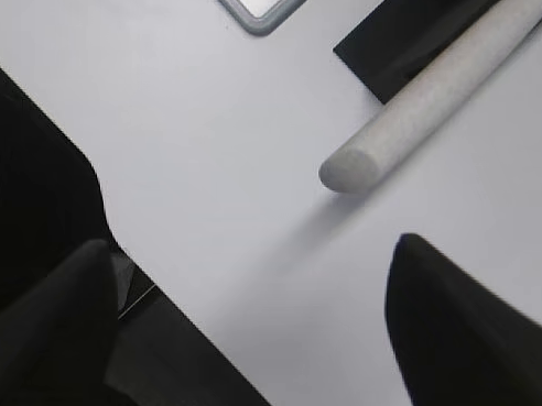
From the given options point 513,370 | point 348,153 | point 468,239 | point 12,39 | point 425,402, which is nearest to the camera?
point 513,370

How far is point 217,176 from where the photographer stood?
342 millimetres

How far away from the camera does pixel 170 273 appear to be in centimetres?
34.7

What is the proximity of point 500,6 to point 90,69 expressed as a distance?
0.770ft

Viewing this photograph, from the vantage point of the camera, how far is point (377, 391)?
365mm

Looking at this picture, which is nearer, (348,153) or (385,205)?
(348,153)

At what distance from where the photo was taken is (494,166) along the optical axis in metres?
0.352

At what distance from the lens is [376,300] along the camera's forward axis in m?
0.358

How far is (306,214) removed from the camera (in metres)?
0.348

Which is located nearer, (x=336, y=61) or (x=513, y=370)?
(x=513, y=370)

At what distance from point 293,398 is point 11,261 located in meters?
0.276

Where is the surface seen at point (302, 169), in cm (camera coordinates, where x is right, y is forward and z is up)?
(2.0, 34.5, 2.1)

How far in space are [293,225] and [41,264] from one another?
10.04 inches

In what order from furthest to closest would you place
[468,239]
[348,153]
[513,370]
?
[468,239] → [348,153] → [513,370]

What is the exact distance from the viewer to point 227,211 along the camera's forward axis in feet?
1.132

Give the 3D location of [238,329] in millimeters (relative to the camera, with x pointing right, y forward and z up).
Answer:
(-21, 355, -81)

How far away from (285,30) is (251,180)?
0.320 ft

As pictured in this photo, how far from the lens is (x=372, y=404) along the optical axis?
366 mm

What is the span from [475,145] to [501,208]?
0.045m

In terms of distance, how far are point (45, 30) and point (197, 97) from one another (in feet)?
0.330

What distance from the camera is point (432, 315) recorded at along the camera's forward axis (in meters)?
0.100

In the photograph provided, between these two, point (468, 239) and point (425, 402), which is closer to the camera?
point (425, 402)

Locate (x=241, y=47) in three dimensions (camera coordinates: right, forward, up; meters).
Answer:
(-0.018, 0.333, 0.097)
